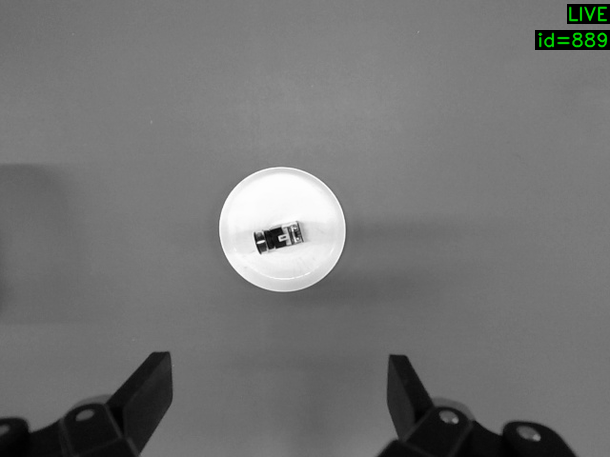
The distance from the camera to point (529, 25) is 49 centimeters.
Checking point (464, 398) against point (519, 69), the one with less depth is point (519, 69).
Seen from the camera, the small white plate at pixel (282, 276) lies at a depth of 57 centimeters.
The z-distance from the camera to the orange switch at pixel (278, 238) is 52 centimeters.
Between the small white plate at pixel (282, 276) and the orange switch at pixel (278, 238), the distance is 8 centimeters.
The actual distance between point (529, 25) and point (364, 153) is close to 27 centimeters.
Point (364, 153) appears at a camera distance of 53 centimeters.
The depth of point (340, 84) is 52 centimeters.
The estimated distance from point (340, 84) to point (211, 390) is 53 centimeters.
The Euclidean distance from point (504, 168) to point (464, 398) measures 37 centimeters.
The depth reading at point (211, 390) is 61 centimeters.
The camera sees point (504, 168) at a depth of 52 centimeters.
